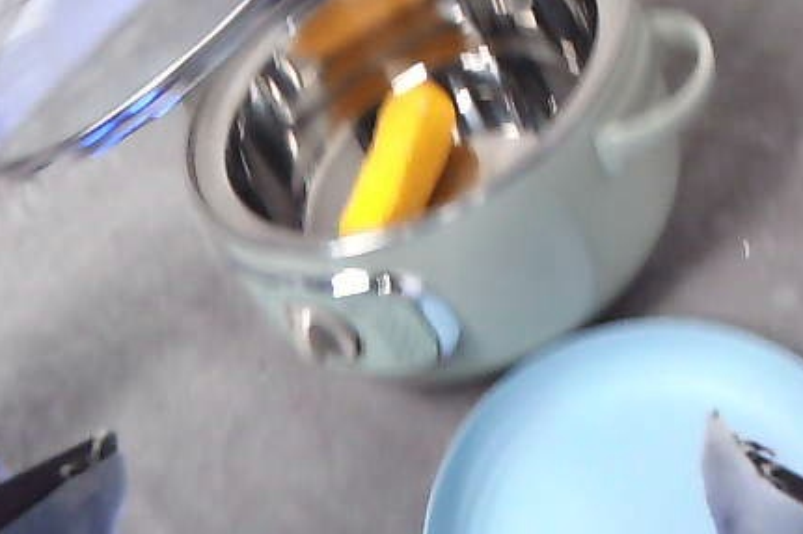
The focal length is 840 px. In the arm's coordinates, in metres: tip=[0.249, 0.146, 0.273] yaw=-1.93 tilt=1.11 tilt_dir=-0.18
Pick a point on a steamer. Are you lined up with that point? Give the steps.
Steamer: pixel (556, 248)
Going straight down, the gripper lands: below the picture
Offset right in the picture ≈ 0.005 m
Offset up in the picture ≈ 0.189 m
Picture right, in the arm's axes = (cos(yaw), sin(yaw)) = (cos(-1.93), sin(-1.93)) = (-0.352, -0.936)
Picture up, in the arm's axes = (-sin(yaw), cos(yaw)) = (0.936, -0.352)
Move = offset right × picture right + offset up × picture up = 0.005 × (-0.352, -0.936) + 0.189 × (0.936, -0.352) = (0.175, -0.071) m
Target = tip + move = (0.249, 0.146) + (0.175, -0.071) = (0.424, 0.075) m
Distance to move = √(0.175² + (-0.071)²) = 0.189 m
Lined up (within 0.02 m)? 0.189 ≥ 0.02, so no
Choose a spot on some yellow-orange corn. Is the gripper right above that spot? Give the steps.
Yellow-orange corn: pixel (397, 157)
Going straight down, the gripper lands: below the picture
Offset right in the picture ≈ -0.072 m
Offset up in the picture ≈ 0.281 m
Picture right, in the arm's axes = (cos(yaw), sin(yaw)) = (cos(-1.93), sin(-1.93)) = (-0.352, -0.936)
Picture up, in the arm's axes = (-sin(yaw), cos(yaw)) = (0.936, -0.352)
Move = offset right × picture right + offset up × picture up = -0.072 × (-0.352, -0.936) + 0.281 × (0.936, -0.352) = (0.288, -0.032) m
Target = tip + move = (0.249, 0.146) + (0.288, -0.032) = (0.537, 0.114) m
Distance to move = √(0.288² + (-0.032)²) = 0.290 m
Lined up (within 0.02 m)? 0.290 ≥ 0.02, so no
